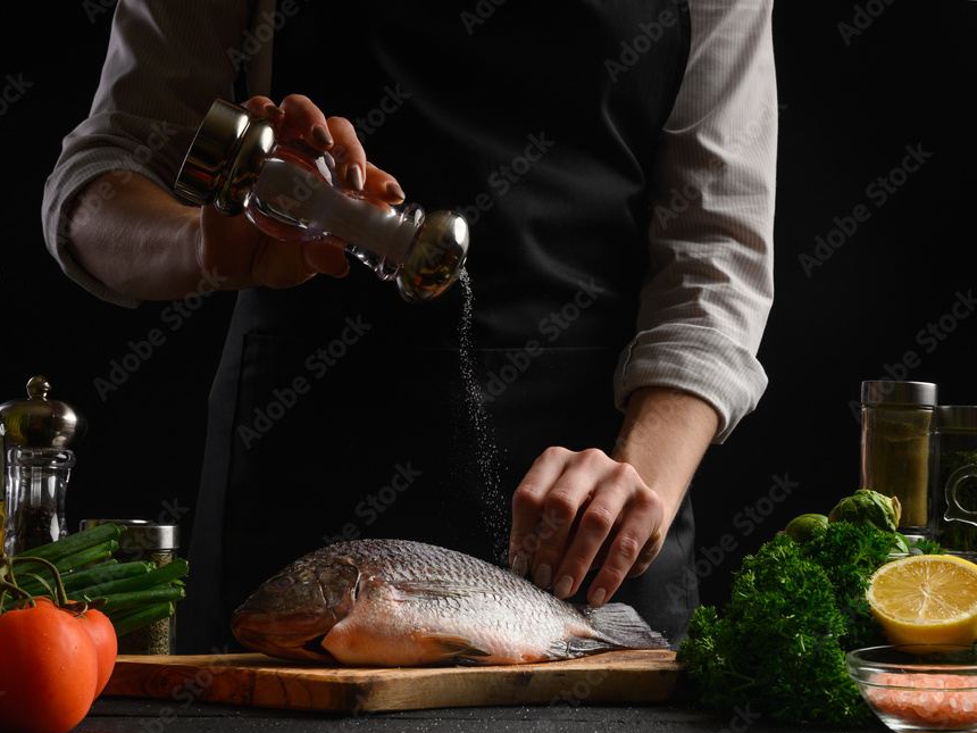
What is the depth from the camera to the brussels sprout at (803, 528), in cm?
198.7
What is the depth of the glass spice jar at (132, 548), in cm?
201.5
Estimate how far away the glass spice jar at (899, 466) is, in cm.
214.5
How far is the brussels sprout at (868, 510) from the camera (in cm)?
200.0
